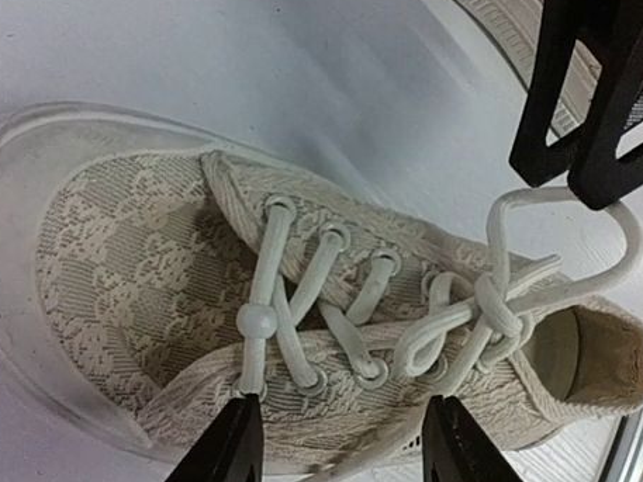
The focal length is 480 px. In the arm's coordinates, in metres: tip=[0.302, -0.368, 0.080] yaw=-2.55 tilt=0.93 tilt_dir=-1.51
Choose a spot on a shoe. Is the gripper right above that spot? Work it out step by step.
Shoe: at (141, 271)
Spot straight below the gripper: (306, 402)
Gap right in the image ~ -0.039 m
Gap up in the image ~ 0.031 m
Image right, in the arm's axes = (cos(yaw), sin(yaw)) = (cos(-2.55), sin(-2.55)) = (-0.830, -0.558)
Image up, in the arm's axes = (-sin(yaw), cos(yaw)) = (0.558, -0.830)
Move = gap right * image right + gap up * image up = -0.039 * (-0.830, -0.558) + 0.031 * (0.558, -0.830) = (0.050, -0.004) m
Goal = tip + move = (0.302, -0.368) + (0.050, -0.004) = (0.352, -0.372) m
Distance to move = sqrt(0.050**2 + (-0.004)**2) = 0.050 m
Lined up (within 0.02 m)? 0.050 >= 0.02, so no
